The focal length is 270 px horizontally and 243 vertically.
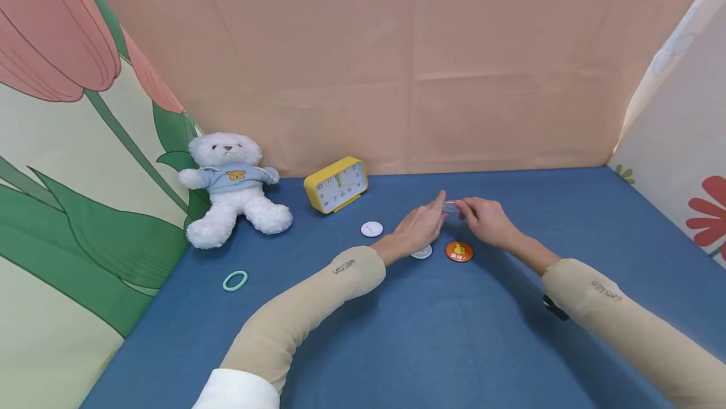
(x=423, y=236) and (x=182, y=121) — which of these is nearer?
(x=423, y=236)

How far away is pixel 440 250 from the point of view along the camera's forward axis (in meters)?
0.535

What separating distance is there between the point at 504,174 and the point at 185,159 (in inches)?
31.66

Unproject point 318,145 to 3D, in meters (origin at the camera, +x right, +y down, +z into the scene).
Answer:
(-0.122, -0.163, 0.673)

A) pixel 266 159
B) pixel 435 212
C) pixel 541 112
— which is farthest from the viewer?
pixel 266 159

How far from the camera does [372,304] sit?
45.8cm

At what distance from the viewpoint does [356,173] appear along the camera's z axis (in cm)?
65.9

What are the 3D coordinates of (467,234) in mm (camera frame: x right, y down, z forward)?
(205, 69, 549)

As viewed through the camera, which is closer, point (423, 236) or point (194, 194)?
point (423, 236)

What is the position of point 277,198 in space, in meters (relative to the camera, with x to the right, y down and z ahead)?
(-0.238, -0.019, 0.709)

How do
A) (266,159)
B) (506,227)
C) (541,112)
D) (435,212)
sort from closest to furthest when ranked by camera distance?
(506,227) → (435,212) → (541,112) → (266,159)

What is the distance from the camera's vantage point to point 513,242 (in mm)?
421

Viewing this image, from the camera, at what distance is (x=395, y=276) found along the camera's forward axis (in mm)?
498

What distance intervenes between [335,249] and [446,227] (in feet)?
0.781

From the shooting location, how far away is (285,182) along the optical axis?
2.464ft

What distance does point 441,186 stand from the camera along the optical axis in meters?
0.719

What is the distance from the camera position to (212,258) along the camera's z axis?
563mm

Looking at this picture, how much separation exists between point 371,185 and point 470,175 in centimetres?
28.0

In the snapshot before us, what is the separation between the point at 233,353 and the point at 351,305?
0.226m

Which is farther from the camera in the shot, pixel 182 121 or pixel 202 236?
pixel 182 121

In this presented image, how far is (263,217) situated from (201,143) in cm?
25.7

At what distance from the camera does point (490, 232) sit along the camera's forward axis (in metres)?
0.442

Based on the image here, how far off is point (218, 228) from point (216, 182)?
0.466ft
